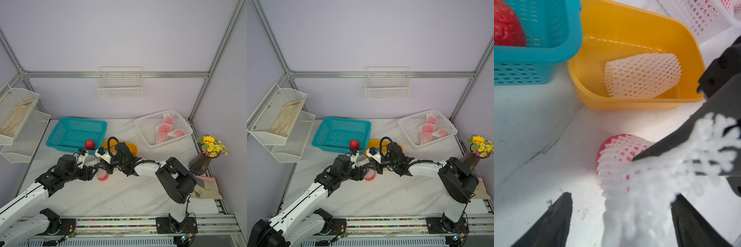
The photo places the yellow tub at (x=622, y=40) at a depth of 28.2 cm.
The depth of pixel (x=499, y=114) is 19.4 cm.
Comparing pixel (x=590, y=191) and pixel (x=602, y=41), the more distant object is pixel (x=602, y=41).
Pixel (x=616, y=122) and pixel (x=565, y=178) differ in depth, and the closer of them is pixel (x=565, y=178).
